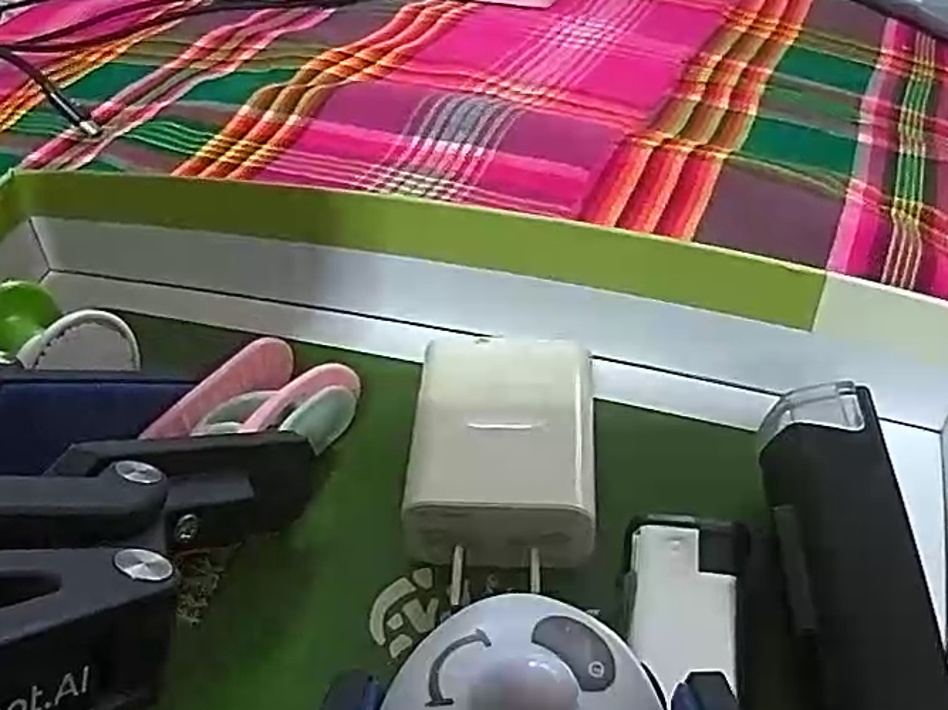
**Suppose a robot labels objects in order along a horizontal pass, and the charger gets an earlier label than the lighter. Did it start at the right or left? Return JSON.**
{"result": "left"}

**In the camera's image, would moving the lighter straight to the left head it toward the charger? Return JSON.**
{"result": "yes"}

